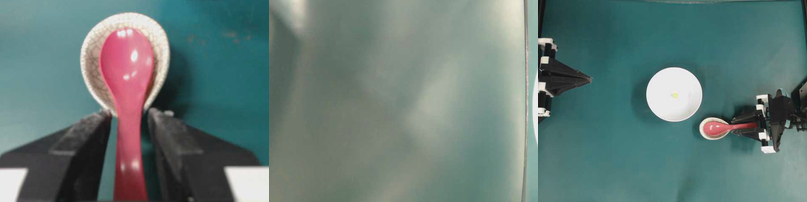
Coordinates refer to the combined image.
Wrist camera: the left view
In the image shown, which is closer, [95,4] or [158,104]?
[158,104]

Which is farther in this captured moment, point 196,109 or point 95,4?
point 95,4

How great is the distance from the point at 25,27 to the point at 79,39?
0.196 feet

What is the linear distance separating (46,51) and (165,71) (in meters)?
0.118

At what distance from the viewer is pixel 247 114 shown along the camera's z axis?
0.641 feet

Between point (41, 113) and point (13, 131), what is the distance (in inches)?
0.96

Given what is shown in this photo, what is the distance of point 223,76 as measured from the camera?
21.4cm

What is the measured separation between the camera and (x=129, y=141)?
16.8 cm

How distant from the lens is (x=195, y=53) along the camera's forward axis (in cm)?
22.9

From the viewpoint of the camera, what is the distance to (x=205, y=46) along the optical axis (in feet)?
0.758

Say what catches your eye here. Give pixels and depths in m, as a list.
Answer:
- spoon [127,62]: 0.206 m

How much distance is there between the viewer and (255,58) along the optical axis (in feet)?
0.716

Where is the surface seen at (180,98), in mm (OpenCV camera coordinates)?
(33, -2, 210)

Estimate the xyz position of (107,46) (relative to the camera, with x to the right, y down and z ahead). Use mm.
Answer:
(-20, -40, 213)

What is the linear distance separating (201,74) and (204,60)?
0.013 metres

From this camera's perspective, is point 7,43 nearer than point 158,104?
No

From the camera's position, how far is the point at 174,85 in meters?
0.216

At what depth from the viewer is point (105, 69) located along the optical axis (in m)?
0.206
